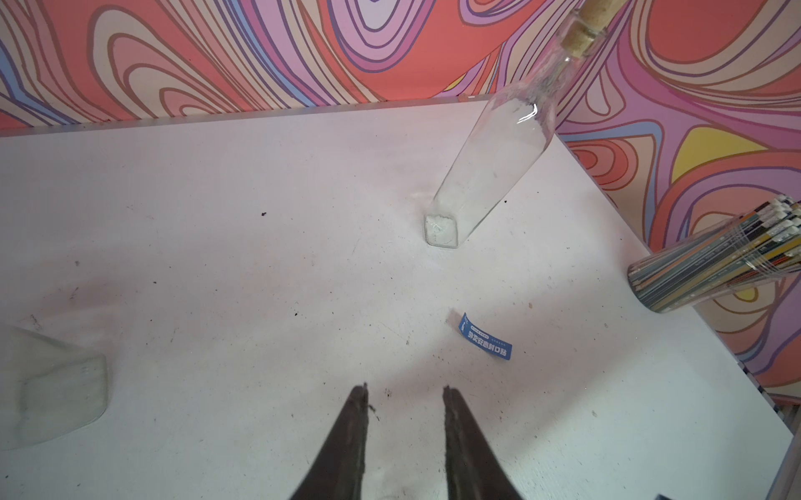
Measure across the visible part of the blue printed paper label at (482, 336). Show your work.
Physical size ≈ 7.0 cm
Edge pixels: (460, 322), (510, 356)
Size in pixels = √((510 - 460)² + (356 - 322)²) = 60 px
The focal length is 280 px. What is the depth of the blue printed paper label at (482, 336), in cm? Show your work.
Depth = focal length × physical size / size in pixels = 280 × 7.0 / 60 = 32.7 cm
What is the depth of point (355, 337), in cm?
30.7
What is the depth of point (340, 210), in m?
0.376
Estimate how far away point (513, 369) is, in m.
0.340
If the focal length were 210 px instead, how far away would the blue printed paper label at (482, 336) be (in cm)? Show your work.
Depth = focal length × physical size / size in pixels = 210 × 7.0 / 60 = 24.5 cm
